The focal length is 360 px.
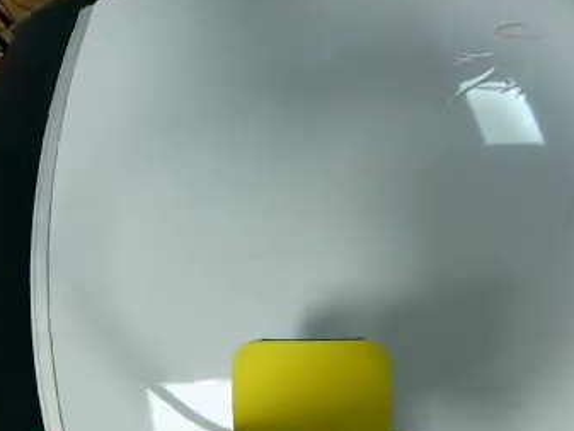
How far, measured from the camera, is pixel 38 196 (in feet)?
0.693

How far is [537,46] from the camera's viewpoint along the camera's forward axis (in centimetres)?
22.2

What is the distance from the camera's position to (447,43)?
8.78 inches

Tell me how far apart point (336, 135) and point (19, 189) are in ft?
0.755

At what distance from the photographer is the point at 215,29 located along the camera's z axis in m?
0.243

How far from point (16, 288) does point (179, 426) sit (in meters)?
0.150

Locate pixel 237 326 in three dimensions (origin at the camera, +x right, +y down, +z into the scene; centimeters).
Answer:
(-2.5, 5.4, 17.0)

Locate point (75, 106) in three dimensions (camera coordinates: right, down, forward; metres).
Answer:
(-0.161, -0.091, 0.235)

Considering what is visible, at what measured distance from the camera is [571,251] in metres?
0.167

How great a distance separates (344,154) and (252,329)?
106 millimetres

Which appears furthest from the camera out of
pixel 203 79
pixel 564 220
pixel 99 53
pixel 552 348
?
pixel 99 53

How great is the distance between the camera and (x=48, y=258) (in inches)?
7.64

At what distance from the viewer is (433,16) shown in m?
0.234

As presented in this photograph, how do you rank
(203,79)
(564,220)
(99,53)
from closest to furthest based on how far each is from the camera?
1. (564,220)
2. (203,79)
3. (99,53)

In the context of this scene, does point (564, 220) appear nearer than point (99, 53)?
Yes

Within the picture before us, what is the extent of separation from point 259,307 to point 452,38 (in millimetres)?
231

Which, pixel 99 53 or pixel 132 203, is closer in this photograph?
pixel 132 203

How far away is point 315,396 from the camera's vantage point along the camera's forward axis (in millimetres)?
91

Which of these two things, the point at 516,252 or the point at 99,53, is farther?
the point at 99,53

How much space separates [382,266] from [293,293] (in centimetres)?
4.6

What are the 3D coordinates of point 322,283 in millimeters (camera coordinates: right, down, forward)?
(18, 33, 173)

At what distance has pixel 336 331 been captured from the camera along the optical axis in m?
0.165

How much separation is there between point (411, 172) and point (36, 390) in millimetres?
263
